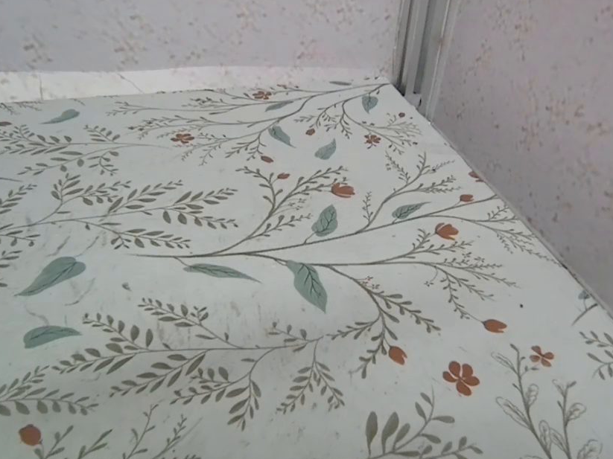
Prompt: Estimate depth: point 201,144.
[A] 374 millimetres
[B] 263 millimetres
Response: A

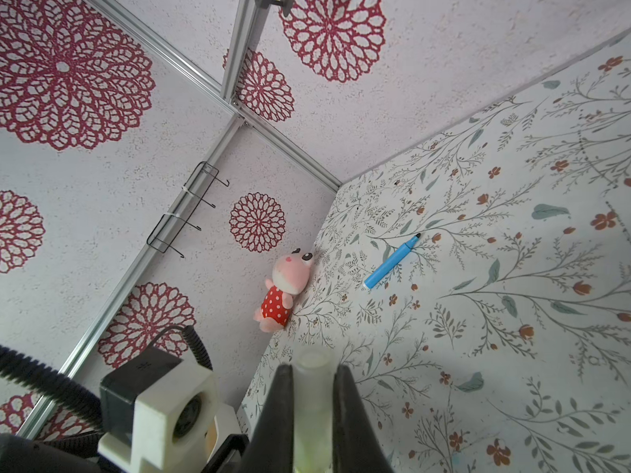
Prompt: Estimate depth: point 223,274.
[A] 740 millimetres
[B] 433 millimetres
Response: A

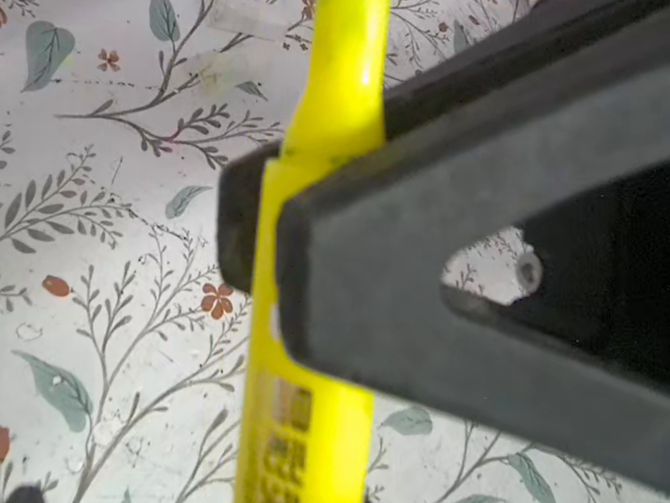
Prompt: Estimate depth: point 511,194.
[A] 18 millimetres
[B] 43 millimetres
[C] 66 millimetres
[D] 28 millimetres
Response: C

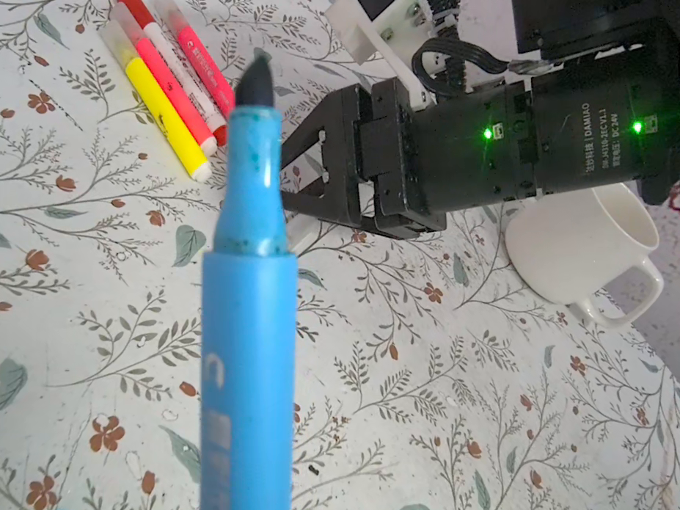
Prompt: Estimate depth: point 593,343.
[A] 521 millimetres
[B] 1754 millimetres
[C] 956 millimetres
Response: A

